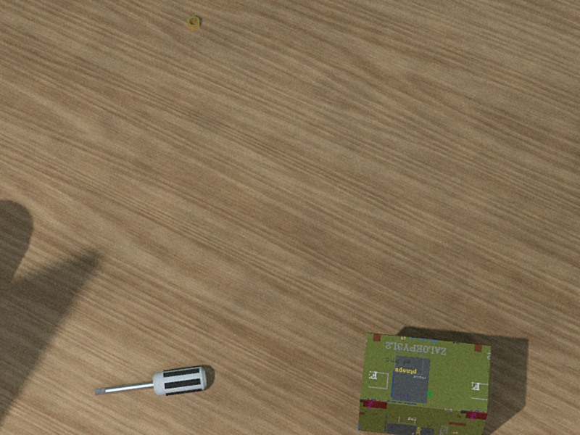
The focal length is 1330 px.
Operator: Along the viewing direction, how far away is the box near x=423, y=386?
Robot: Around 44.7 in.
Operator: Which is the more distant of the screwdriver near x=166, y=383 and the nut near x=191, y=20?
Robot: The nut.
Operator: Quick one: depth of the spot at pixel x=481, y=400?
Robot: Around 44.4 in.
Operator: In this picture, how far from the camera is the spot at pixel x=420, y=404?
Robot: Around 44.4 in.
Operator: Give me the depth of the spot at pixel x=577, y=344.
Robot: Around 48.6 in.
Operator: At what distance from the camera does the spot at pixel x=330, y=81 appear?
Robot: Around 54.4 in.
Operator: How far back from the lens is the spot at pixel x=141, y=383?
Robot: Around 47.7 in.
